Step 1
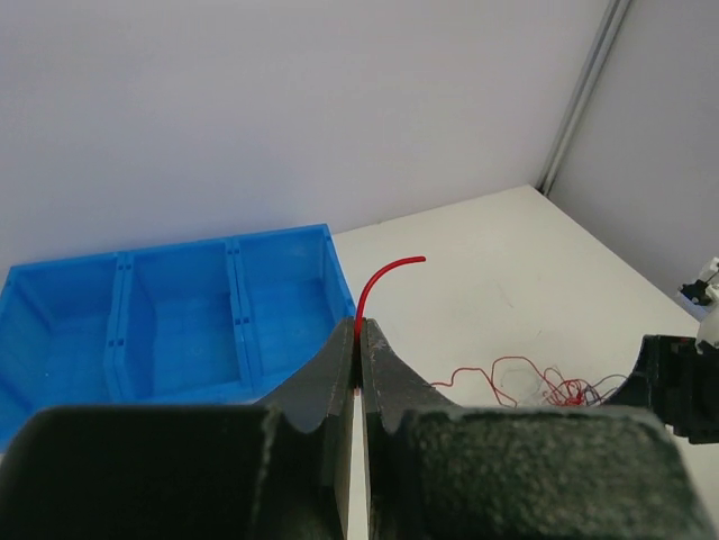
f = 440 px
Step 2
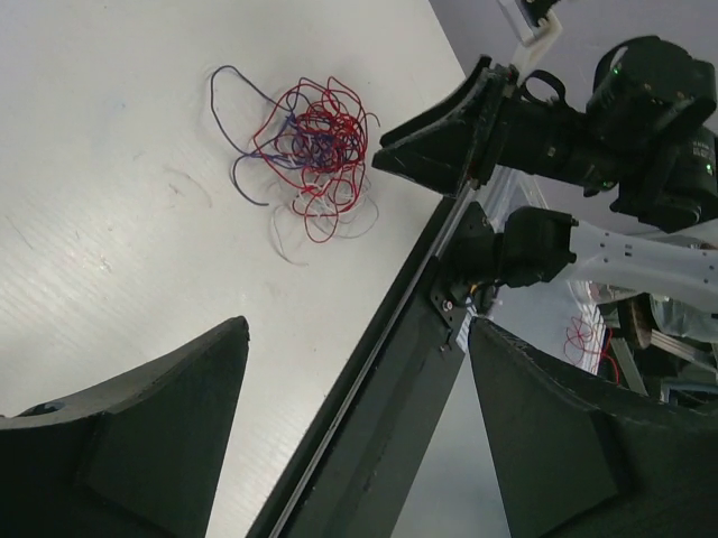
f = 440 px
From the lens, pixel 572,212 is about 0.82 m away.
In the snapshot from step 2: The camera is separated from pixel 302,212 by 0.43 m.
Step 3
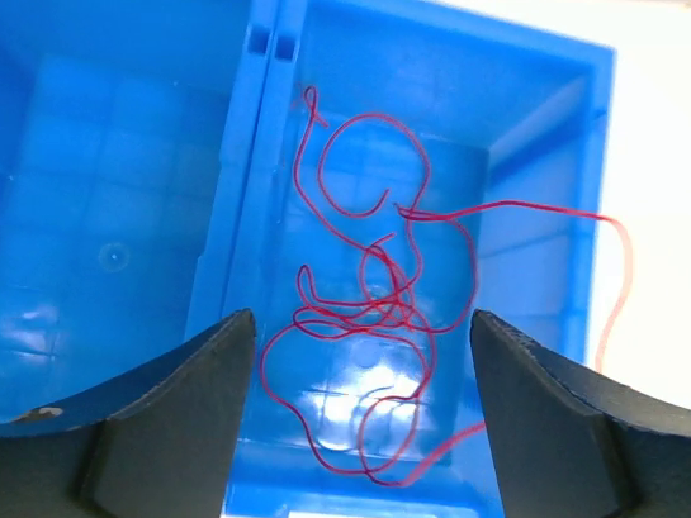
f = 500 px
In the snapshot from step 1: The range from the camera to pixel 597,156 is 0.92 m.
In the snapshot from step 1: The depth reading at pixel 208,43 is 0.55 m.
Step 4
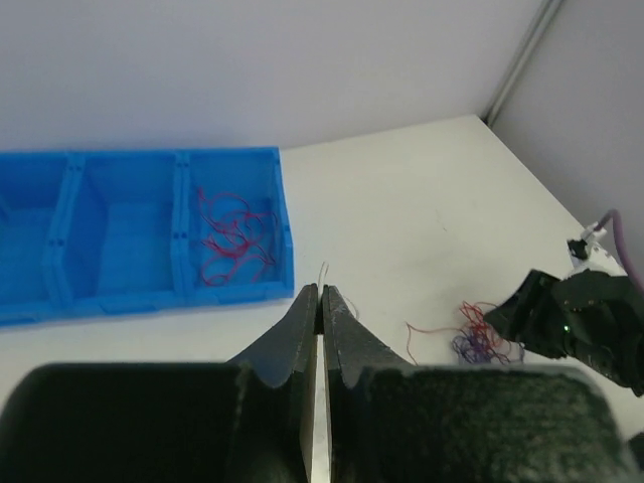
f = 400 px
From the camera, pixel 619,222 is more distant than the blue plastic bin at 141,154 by 0.14 m.
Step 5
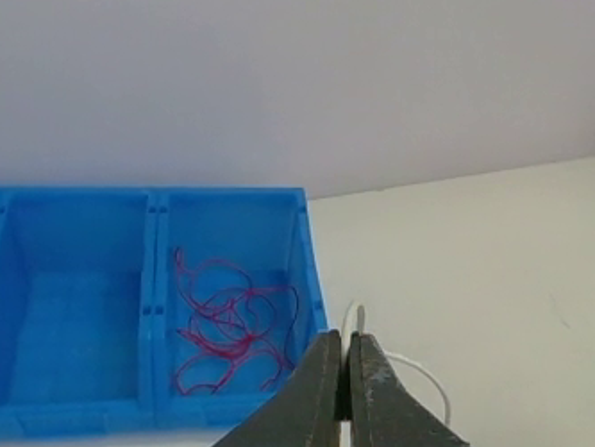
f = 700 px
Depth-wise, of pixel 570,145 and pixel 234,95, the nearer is pixel 234,95.
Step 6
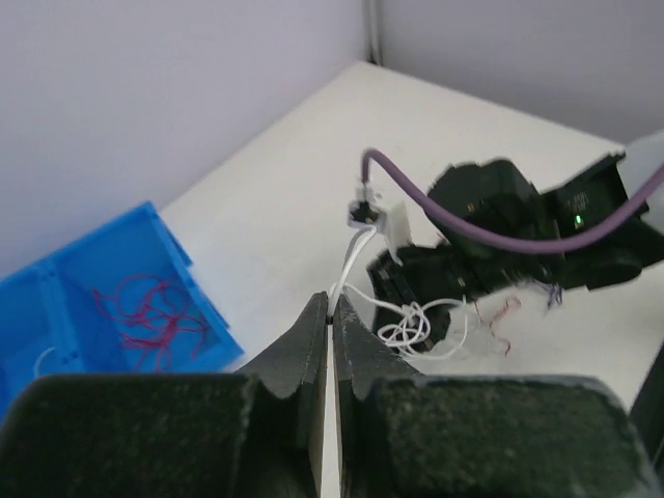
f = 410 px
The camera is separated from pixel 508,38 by 0.70 m.
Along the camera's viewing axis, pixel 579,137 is 0.66 m out.
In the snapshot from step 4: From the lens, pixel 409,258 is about 0.69 m away.
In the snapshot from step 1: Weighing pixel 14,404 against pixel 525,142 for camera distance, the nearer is pixel 14,404.
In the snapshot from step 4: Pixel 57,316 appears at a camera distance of 0.52 m.
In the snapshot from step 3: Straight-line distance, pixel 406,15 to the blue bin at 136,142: 0.17 m.
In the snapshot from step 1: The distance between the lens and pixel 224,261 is 0.70 m.
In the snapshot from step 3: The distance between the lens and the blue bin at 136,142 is 0.30 m.
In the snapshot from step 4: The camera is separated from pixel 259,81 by 0.66 m.
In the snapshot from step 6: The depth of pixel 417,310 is 0.37 m.
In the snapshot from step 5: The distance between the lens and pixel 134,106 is 0.75 m.
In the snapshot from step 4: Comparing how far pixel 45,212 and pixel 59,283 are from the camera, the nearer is pixel 59,283.
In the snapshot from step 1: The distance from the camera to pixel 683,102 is 0.74 m.
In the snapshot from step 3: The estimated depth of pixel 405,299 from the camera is 0.30 m.
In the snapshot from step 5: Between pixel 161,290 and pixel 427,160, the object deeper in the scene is pixel 427,160.
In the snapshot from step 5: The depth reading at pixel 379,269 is 0.83 m.
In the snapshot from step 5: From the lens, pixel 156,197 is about 0.73 m away.
